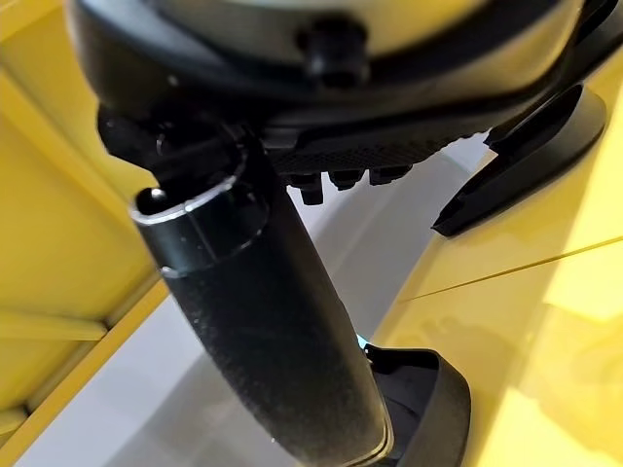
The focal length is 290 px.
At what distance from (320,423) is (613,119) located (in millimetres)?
452

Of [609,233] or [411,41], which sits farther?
[609,233]

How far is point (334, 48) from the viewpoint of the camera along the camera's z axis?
45 mm

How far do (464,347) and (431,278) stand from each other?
0.20 m

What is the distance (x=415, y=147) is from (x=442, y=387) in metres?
0.21

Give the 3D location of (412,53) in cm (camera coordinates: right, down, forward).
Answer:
(1.7, -3.1, 4.8)

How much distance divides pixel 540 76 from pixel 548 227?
1.005ft

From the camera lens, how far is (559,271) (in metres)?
0.24

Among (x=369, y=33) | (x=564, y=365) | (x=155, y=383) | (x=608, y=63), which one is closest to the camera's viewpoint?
(x=369, y=33)

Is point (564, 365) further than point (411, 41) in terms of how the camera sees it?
Yes

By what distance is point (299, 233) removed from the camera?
0.209 feet

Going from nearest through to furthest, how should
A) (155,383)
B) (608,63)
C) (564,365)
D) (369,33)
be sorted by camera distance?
(369,33), (564,365), (608,63), (155,383)

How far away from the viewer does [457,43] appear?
0.157 feet

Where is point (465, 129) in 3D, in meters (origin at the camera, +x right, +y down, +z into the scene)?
(0.034, -0.025, 0.064)

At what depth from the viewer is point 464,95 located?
56mm

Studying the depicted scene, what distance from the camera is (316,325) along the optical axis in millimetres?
67

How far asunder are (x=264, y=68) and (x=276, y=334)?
5.0cm

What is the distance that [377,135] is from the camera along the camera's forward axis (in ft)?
0.20

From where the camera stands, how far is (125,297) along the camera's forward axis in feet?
1.45

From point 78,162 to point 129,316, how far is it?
295 mm

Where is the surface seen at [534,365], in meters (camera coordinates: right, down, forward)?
(0.160, 0.085, 0.206)

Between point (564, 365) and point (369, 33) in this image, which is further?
point (564, 365)

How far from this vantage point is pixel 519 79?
0.06 metres
